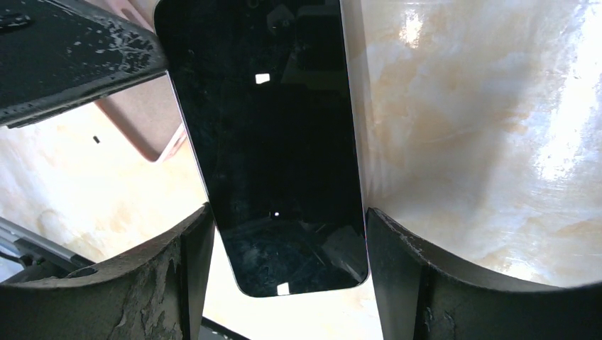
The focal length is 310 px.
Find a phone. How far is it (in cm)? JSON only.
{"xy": [255, 49], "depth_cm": 11.7}
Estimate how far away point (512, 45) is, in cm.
9.7
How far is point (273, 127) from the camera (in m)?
0.13
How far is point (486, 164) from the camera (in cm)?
11.7
